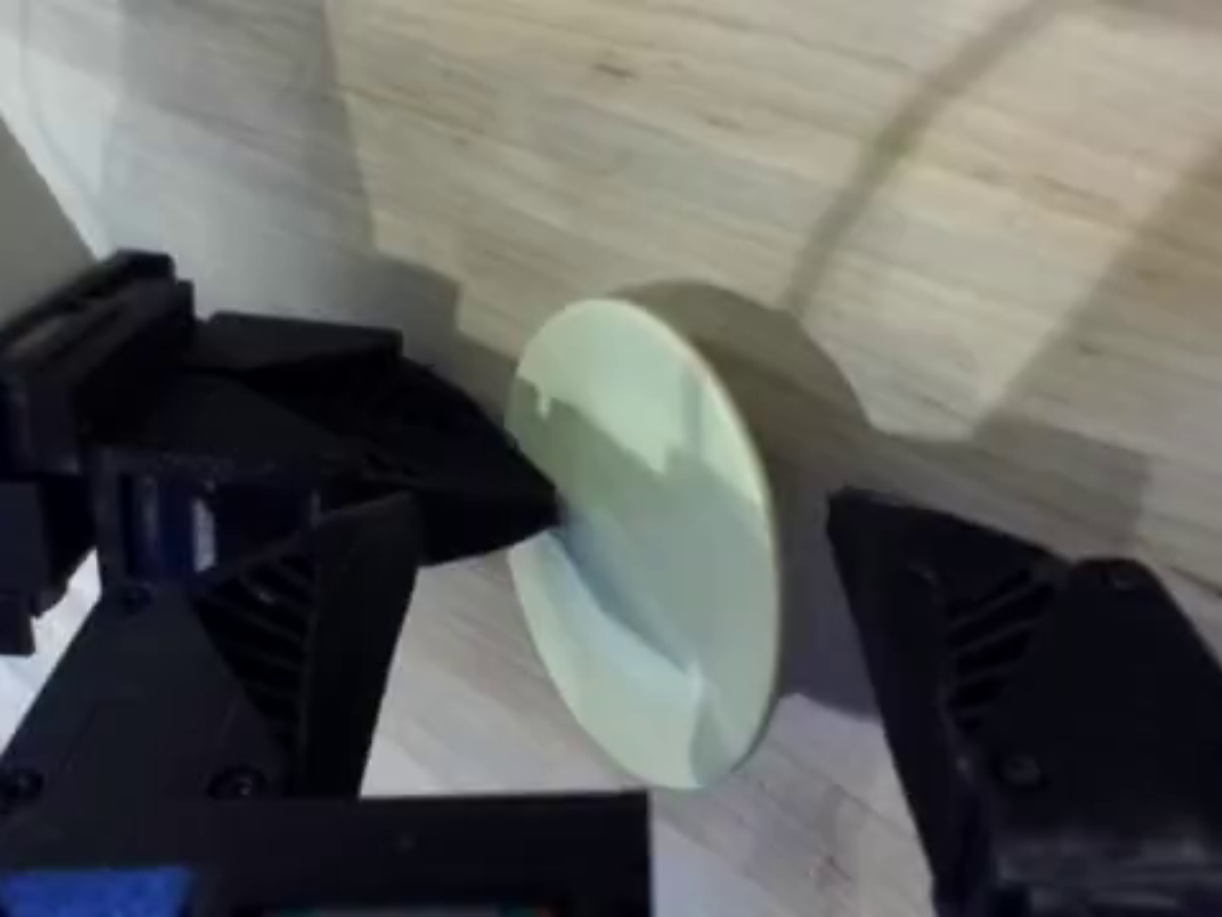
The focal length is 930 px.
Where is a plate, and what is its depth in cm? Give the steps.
Position in the image: (653, 541)
Edges: (621, 300), (665, 784)
Apparent span = sqrt((665 - 621)^2 + (784 - 300)^2) = 486 px
True span ≈ 11.4 cm
Distance from the camera = focal length * true span / apparent span = 930 * 11.4 / 486 = 21.8 cm
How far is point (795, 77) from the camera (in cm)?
19.7
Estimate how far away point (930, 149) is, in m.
0.187
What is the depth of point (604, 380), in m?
0.217
